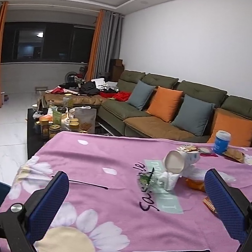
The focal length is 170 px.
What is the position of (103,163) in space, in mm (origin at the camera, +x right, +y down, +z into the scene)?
(-57, 93, 415)

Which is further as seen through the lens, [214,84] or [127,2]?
[127,2]

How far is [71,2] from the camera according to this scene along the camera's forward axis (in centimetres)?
282.6

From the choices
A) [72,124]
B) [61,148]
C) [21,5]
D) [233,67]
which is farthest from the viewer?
[21,5]

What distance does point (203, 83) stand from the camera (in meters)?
2.041

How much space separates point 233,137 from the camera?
1267mm

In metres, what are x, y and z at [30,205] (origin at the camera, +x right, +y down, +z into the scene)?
(-0.050, 0.041, 0.070)

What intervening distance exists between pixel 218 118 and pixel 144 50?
2.257 metres

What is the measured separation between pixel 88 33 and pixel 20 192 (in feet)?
17.455

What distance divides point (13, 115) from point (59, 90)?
1.104m

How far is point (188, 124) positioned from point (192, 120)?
6.4 centimetres

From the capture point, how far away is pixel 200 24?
194.1 cm

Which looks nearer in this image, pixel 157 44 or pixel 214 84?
pixel 214 84

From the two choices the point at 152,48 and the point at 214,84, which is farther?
the point at 152,48

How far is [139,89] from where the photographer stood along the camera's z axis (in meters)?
2.519

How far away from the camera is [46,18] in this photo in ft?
11.797

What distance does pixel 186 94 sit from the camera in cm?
185.5

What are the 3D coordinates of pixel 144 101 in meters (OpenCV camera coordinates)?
(0.256, -0.351, 2.371)

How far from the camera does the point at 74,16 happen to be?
3982 millimetres

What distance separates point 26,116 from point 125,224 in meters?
3.116

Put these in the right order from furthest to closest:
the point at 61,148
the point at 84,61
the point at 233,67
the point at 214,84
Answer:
the point at 84,61 > the point at 214,84 > the point at 233,67 > the point at 61,148

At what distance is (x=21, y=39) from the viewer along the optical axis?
3.606 m

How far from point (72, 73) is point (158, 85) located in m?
3.359
